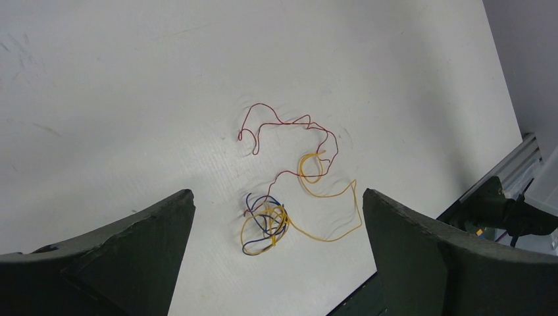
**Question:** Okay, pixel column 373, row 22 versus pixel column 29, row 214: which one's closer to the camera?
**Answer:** Of pixel column 373, row 22 and pixel column 29, row 214, nearest the camera position is pixel column 29, row 214.

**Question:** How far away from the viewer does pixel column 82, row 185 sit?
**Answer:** From the look of it, pixel column 82, row 185 is 29.8 centimetres from the camera.

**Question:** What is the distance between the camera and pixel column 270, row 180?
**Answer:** Measured from the camera, pixel column 270, row 180 is 39.3 centimetres away.

